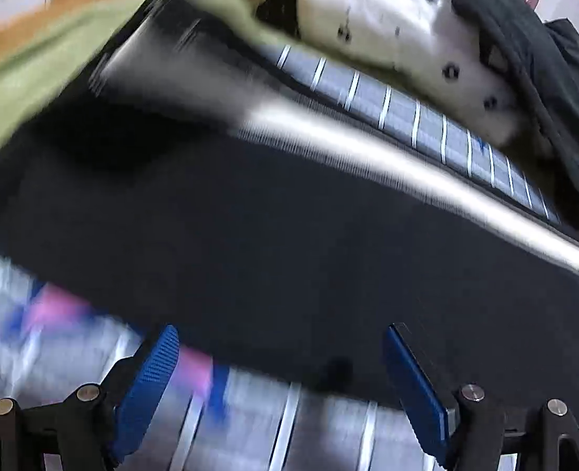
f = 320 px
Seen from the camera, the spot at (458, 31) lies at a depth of 0.348 m.
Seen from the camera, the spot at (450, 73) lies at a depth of 0.381 m.
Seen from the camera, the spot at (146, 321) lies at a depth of 0.138 m.
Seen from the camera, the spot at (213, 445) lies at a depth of 0.116 m.
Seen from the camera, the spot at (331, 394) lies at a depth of 0.146 m.
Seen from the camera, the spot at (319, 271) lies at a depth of 0.180 m.
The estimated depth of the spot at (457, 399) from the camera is 0.067 m.
